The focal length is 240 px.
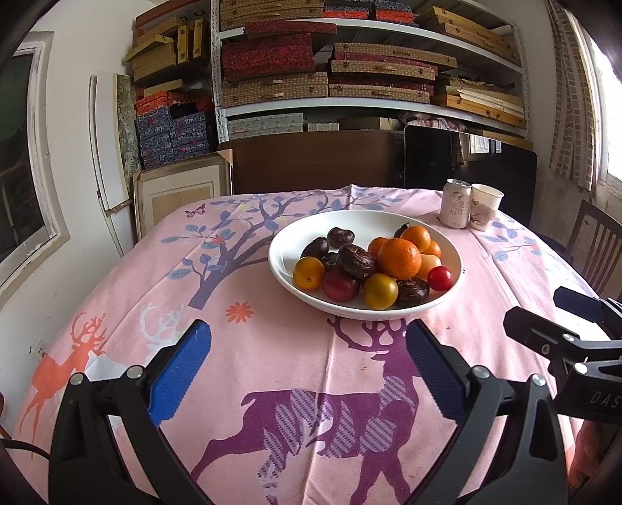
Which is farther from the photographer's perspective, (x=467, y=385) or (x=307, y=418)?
(x=307, y=418)

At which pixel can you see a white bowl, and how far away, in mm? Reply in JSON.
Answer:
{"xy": [288, 237], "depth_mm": 350}

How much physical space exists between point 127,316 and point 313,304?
0.795 ft

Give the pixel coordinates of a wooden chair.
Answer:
(599,249)

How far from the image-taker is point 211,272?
329 millimetres

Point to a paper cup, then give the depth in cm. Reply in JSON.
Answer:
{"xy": [485, 207], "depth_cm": 36.9}

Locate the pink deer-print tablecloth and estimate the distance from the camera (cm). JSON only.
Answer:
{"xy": [272, 350], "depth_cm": 21.4}

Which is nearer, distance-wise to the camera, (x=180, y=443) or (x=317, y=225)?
(x=180, y=443)

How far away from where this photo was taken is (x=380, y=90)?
93.8cm

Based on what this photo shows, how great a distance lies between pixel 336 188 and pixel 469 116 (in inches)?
35.60

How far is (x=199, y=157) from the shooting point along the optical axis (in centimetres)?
107.9

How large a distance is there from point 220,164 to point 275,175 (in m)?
0.288

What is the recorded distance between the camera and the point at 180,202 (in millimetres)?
1140

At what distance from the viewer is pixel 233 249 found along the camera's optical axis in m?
0.383

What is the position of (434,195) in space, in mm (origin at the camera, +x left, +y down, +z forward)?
(-347, -167, 578)

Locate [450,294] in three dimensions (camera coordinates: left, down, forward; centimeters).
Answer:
(-14.7, 4.0, 21.3)

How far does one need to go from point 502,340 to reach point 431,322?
0.301ft

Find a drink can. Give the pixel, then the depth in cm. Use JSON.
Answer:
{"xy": [456, 203], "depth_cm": 39.2}

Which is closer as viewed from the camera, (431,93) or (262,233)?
(262,233)

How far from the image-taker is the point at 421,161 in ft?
3.282

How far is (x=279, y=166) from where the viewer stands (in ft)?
3.722

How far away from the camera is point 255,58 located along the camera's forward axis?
2.614 feet
